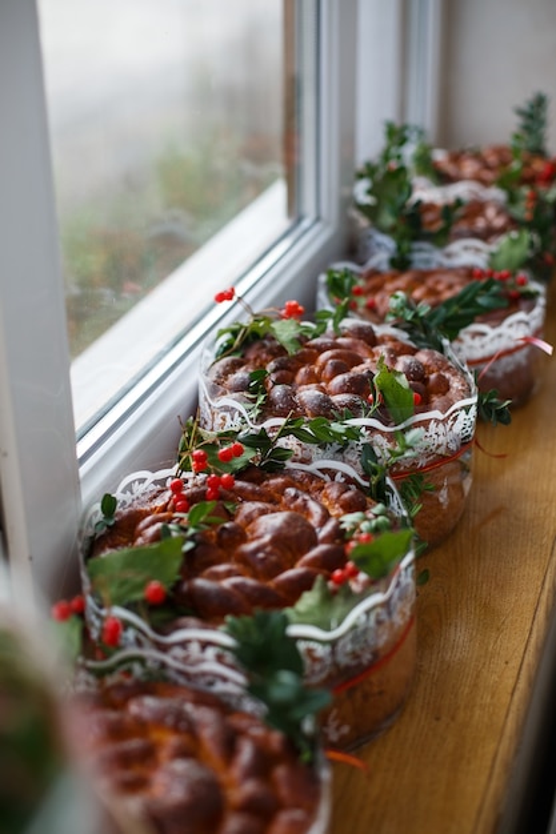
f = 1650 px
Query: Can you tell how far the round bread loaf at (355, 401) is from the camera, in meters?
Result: 1.248 meters.
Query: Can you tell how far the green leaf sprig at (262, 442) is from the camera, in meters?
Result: 1.195 meters.
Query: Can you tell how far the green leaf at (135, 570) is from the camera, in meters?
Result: 1.054 meters.
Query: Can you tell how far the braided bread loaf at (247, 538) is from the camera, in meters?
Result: 1.103 meters.
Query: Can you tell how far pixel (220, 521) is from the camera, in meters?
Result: 1.104 meters.
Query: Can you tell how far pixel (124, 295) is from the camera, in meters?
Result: 1.394 meters.
